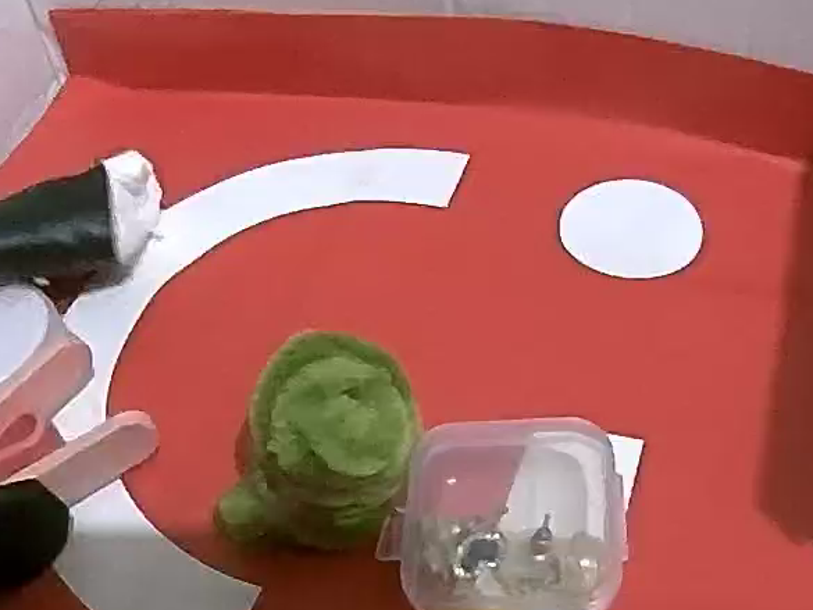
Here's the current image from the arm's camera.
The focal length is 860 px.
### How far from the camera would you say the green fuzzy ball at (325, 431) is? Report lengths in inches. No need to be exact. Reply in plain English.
The z-distance from the camera to the green fuzzy ball at (325, 431) is 5 in.

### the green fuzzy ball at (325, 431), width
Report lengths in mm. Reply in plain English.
The span of the green fuzzy ball at (325, 431) from edge to edge is 26 mm.

